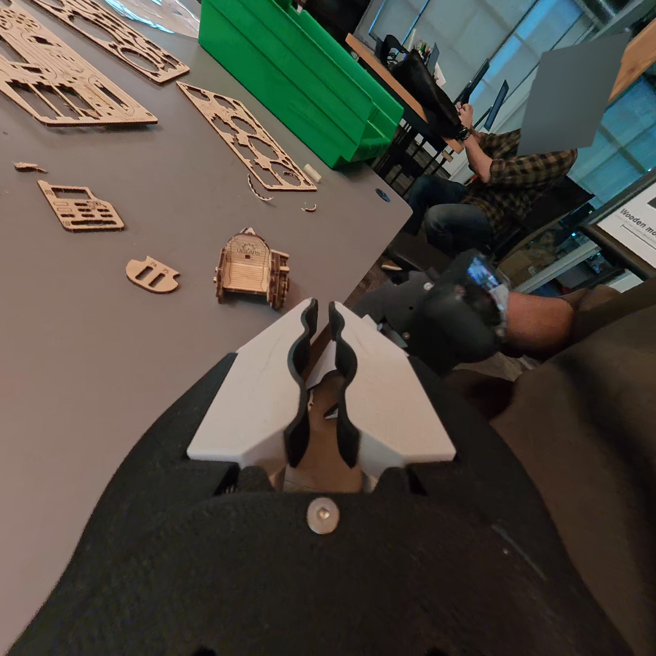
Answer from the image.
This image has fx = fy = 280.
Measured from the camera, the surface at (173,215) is 20.0 cm away.
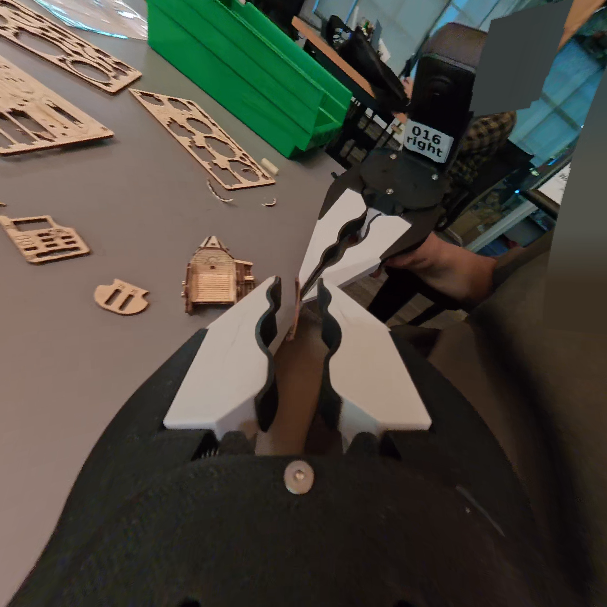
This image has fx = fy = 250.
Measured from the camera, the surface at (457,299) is 35.5 cm away.
